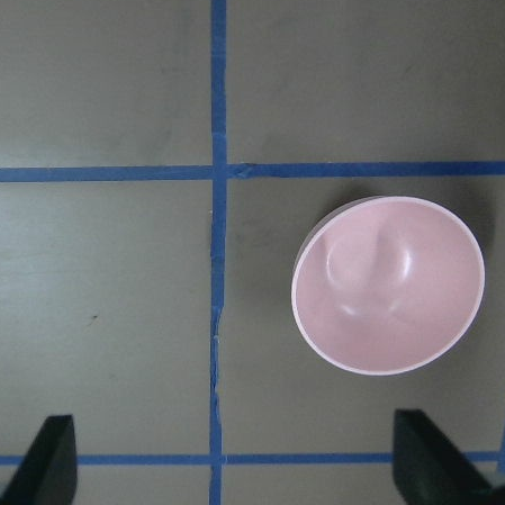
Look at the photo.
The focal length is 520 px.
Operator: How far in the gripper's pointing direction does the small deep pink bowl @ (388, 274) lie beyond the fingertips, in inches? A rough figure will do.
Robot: 9
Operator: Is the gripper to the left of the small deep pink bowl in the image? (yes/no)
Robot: yes
